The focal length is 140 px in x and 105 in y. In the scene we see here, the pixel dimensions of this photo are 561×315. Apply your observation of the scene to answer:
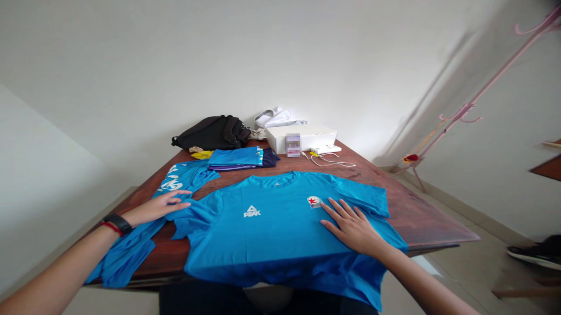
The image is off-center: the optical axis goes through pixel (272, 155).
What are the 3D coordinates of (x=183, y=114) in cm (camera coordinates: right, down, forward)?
(-69.4, -43.0, 106.1)

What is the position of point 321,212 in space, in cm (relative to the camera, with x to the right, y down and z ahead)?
(14.7, 22.2, 40.1)

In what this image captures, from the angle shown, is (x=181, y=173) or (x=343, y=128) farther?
(x=343, y=128)

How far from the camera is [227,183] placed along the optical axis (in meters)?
0.540

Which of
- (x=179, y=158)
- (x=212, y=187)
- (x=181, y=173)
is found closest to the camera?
(x=212, y=187)

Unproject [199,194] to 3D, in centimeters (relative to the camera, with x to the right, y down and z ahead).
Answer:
(-25.9, 18.6, 48.9)

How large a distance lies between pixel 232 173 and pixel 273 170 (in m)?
0.181

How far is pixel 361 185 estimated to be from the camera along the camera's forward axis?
494 millimetres

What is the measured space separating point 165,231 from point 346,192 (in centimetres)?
56.8

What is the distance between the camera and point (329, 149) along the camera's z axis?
713 millimetres

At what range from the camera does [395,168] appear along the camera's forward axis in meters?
1.658

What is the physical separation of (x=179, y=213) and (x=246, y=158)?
1.099ft

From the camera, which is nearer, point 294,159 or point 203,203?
point 203,203

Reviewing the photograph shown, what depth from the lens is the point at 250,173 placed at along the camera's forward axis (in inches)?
23.07

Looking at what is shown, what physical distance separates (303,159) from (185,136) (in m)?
0.687

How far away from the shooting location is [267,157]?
0.675 metres

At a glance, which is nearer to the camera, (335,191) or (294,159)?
(335,191)

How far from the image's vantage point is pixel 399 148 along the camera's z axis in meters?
1.360

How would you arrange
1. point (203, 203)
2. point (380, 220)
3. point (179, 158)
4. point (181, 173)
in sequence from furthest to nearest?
point (179, 158), point (181, 173), point (203, 203), point (380, 220)

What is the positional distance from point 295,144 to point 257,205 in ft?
1.332

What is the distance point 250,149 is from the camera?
696mm

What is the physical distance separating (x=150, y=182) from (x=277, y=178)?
53.6 centimetres

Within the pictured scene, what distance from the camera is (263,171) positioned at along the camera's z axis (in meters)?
0.594
